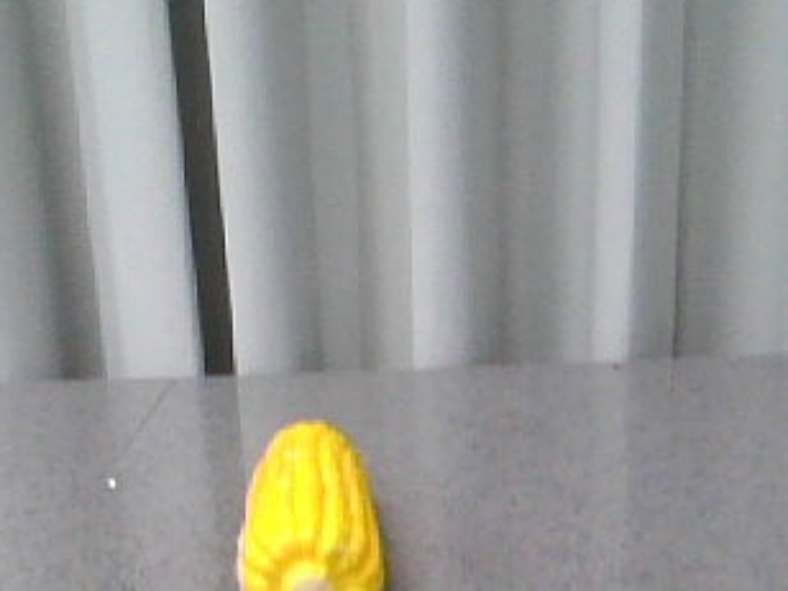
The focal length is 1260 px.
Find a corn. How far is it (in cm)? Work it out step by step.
Pixel: (310, 538)
Edge pixels: (241, 535), (379, 535)
Span in the image = 379 - 241 = 138 px
Actual span ≈ 4.7 cm
Depth = focal length × actual span / span in the image = 1260 × 4.7 / 138 = 42.9 cm
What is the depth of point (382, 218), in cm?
77.0
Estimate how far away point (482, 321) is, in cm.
78.0
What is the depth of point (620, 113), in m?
0.722
